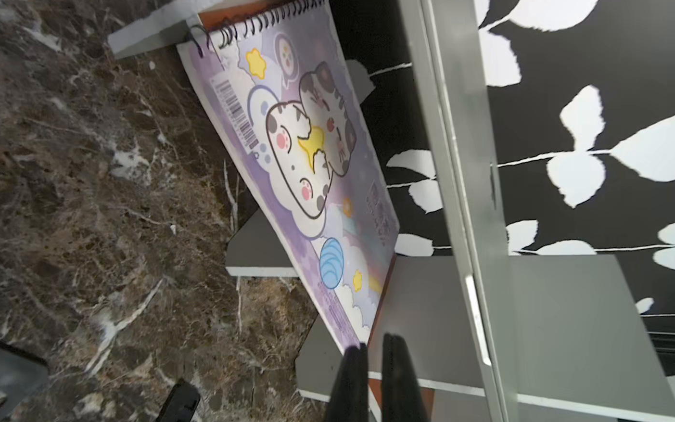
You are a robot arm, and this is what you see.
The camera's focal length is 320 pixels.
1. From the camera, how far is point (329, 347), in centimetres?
roughly 43.1 centimetres
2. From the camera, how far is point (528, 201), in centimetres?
roughly 51.8 centimetres
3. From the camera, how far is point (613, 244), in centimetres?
roughly 52.2 centimetres
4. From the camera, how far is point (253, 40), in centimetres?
roughly 21.5 centimetres
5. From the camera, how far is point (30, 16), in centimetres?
roughly 22.2 centimetres
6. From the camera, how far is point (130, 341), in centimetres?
roughly 27.2 centimetres
